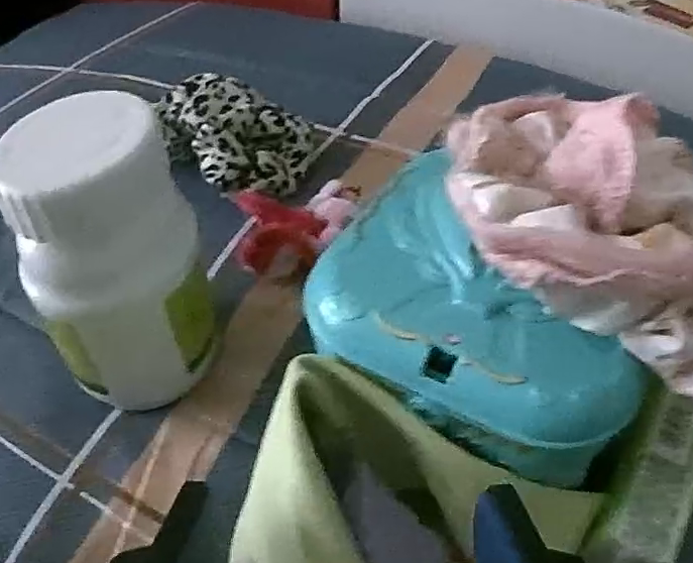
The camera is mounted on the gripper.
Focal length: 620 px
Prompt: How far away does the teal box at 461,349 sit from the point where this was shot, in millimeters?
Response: 127

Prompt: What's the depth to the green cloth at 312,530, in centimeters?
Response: 11.9

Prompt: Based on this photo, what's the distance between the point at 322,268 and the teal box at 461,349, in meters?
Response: 0.040

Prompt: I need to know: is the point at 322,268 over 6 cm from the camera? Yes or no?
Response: yes

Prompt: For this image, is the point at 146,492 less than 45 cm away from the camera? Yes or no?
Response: yes

